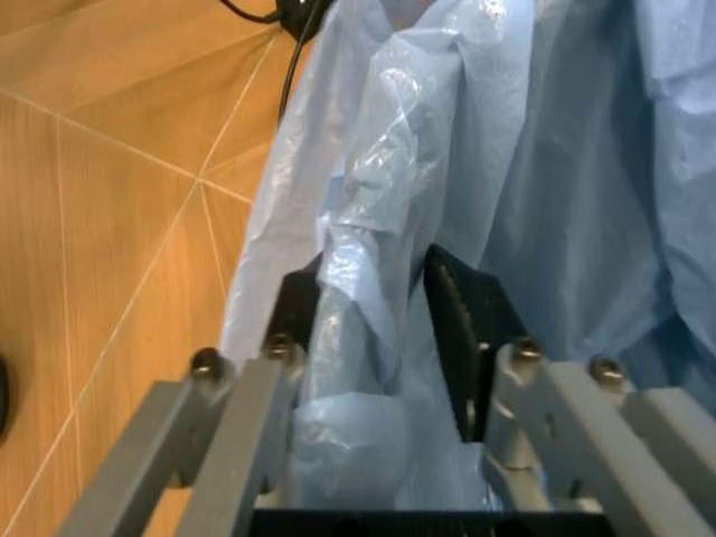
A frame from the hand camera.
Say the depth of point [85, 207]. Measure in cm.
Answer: 35.4 cm
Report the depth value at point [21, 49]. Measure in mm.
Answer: 430 mm
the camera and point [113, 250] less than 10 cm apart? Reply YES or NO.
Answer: NO
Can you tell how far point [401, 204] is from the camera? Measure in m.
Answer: 0.110 m
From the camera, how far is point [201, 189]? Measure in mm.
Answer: 355 mm
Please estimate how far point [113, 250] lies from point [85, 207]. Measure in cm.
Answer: 5.4 cm
